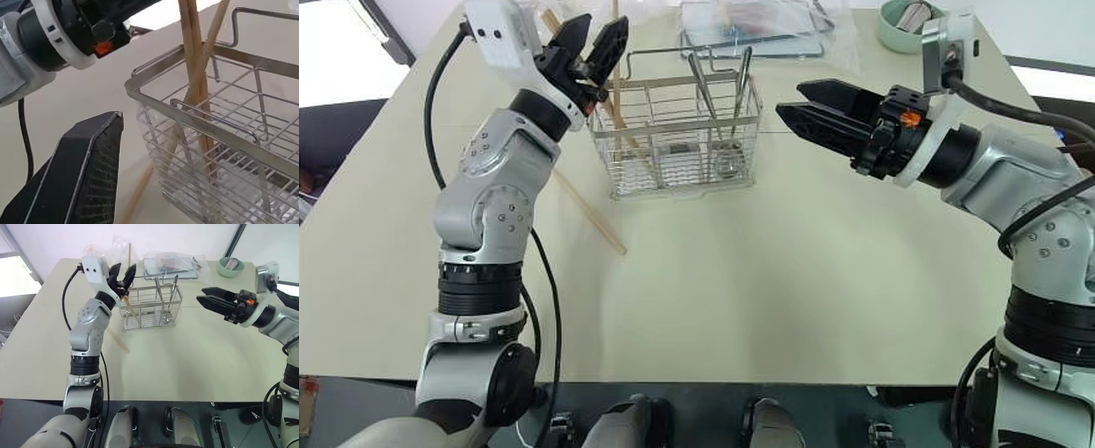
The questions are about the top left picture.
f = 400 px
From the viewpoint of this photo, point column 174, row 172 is 35.6 centimeters away.
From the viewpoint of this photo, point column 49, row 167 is 7.1 centimeters away.
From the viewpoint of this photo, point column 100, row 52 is 27.7 centimeters away.
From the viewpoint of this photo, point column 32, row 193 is 6.7 centimeters away.
